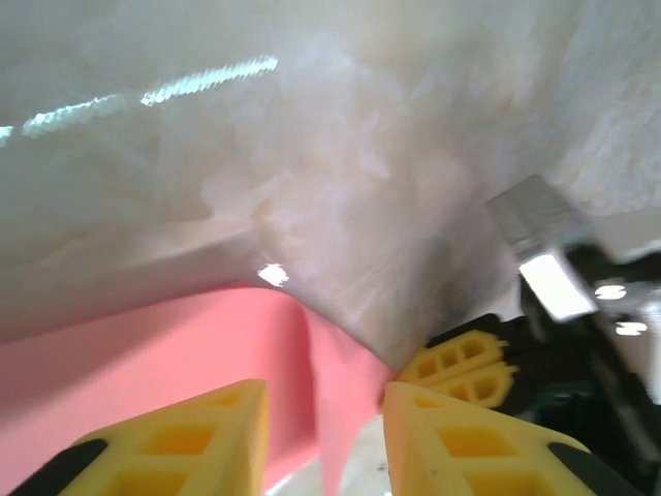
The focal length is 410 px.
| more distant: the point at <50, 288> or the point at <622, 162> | the point at <622, 162> |
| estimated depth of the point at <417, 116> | 5.8 inches |
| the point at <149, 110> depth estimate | 3.5 inches |
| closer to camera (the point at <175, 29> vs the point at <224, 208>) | the point at <175, 29> |
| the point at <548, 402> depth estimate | 5.6 inches |
